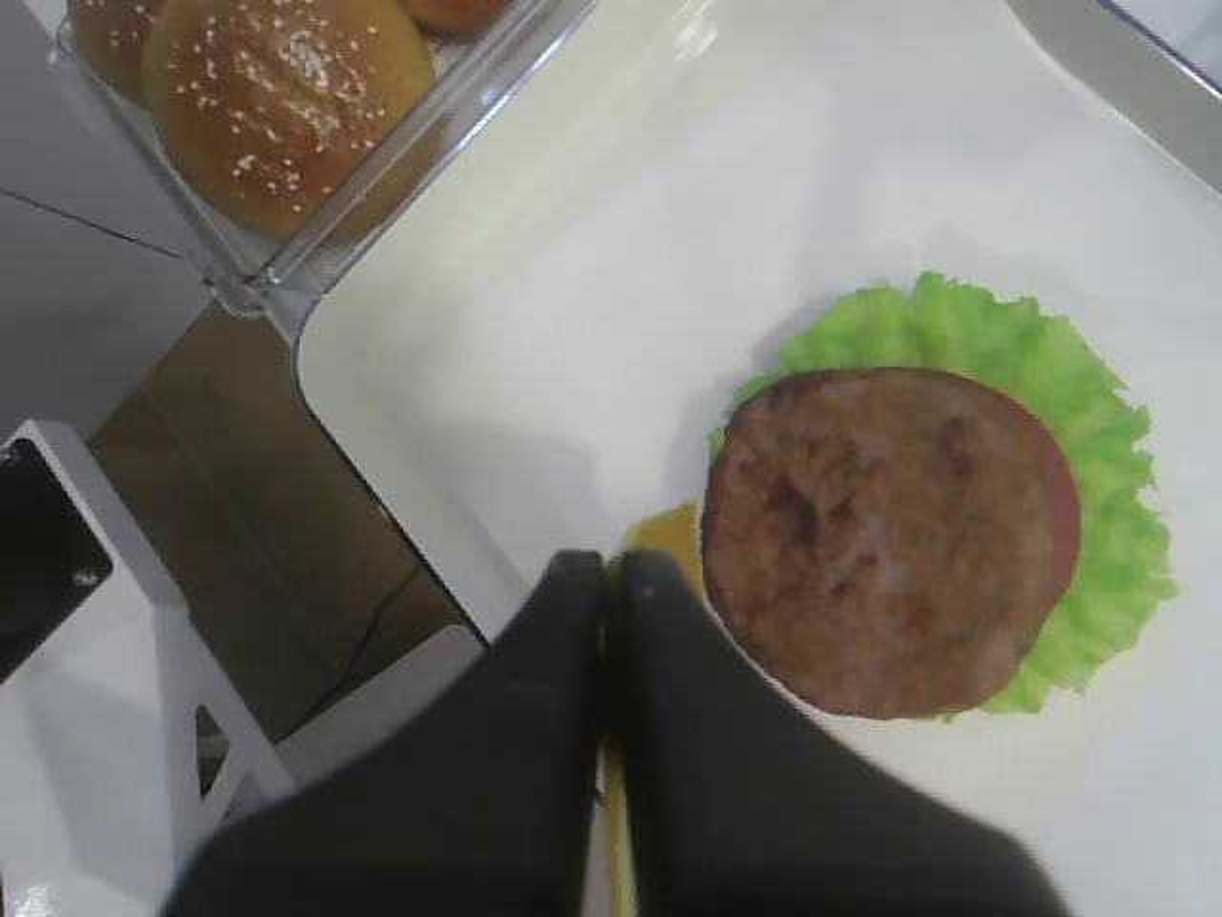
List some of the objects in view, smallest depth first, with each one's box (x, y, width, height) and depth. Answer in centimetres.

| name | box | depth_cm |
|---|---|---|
| brown burger patty | [703, 369, 361, 349] | 24.0 |
| green lettuce leaf | [727, 273, 449, 440] | 24.1 |
| sesame burger bun | [143, 0, 292, 239] | 30.3 |
| clear plastic tray | [52, 0, 546, 340] | 31.0 |
| metal tray | [298, 0, 924, 917] | 32.0 |

